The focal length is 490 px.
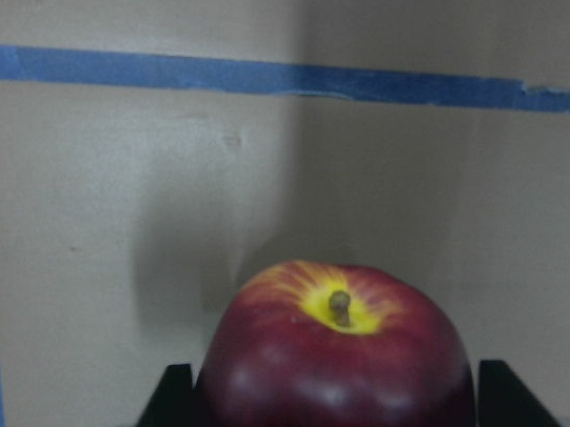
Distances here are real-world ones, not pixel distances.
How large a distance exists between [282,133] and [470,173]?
66 millimetres

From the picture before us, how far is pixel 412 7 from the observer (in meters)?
0.148

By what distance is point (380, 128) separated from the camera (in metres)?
0.158

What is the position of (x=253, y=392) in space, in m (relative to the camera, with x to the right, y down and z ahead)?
(-0.008, 0.044, 0.121)

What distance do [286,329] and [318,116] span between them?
0.068 metres

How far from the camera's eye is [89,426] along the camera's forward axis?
18.1cm

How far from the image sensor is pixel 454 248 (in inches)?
6.80

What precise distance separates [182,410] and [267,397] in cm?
2.9

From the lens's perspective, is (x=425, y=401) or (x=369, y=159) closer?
(x=425, y=401)

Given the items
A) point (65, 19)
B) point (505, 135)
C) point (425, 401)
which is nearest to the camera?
point (425, 401)

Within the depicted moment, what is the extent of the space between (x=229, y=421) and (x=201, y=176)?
0.243 ft

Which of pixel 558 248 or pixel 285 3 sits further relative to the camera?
pixel 558 248

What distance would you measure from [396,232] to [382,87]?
0.050m

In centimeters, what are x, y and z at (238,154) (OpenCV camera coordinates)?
(-1.5, -1.9, 15.7)

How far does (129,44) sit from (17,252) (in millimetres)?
76

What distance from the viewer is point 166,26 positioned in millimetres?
145

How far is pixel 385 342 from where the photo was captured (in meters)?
0.127

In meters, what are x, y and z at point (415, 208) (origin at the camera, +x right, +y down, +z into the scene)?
(0.045, -0.002, 0.167)

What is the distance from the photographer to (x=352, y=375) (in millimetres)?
119

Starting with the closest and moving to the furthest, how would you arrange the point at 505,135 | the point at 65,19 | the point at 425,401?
the point at 425,401
the point at 65,19
the point at 505,135

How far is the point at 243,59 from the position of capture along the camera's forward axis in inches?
5.86

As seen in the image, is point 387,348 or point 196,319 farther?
point 196,319

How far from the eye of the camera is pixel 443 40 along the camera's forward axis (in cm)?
15.2
